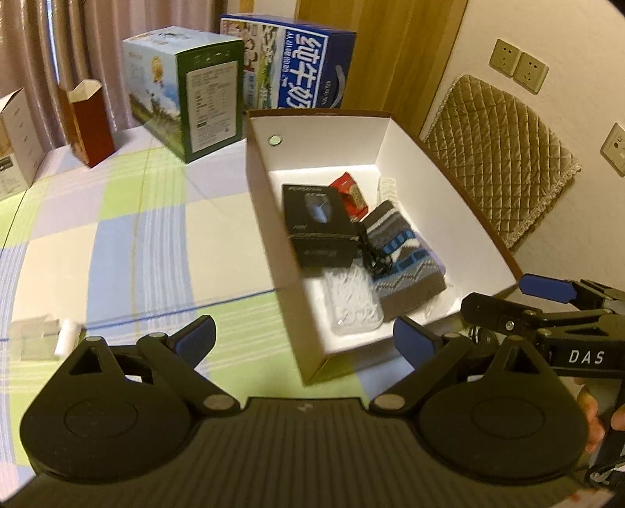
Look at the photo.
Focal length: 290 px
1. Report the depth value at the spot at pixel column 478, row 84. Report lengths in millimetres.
571 mm
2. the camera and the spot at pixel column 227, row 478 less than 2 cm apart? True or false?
False
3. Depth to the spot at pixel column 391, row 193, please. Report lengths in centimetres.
41.0 cm
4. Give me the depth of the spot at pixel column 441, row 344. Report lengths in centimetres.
9.5 cm
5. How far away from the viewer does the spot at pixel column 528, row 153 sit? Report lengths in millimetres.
501 mm
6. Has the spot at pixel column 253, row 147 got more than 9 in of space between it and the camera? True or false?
True
